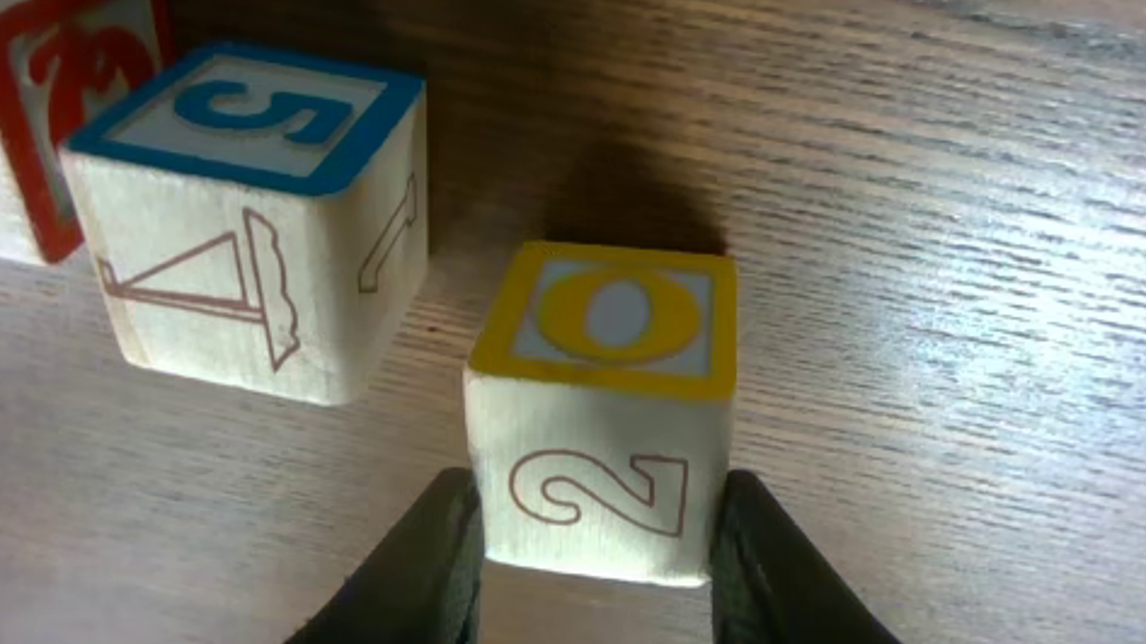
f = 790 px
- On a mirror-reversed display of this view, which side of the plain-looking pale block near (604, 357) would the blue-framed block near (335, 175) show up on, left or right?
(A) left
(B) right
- B
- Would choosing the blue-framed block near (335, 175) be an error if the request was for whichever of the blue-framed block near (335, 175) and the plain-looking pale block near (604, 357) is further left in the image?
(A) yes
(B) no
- B
